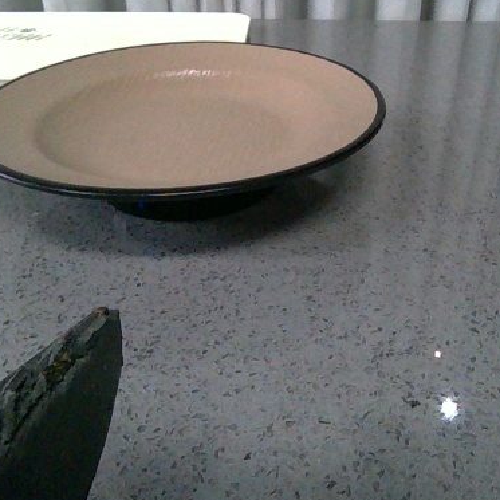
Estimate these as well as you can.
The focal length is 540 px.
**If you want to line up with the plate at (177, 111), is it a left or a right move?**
left

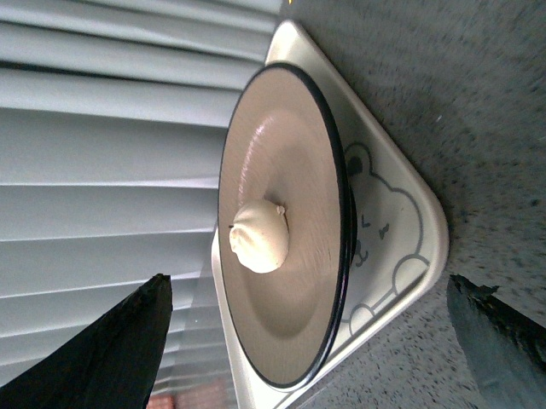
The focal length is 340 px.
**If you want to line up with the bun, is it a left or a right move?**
left

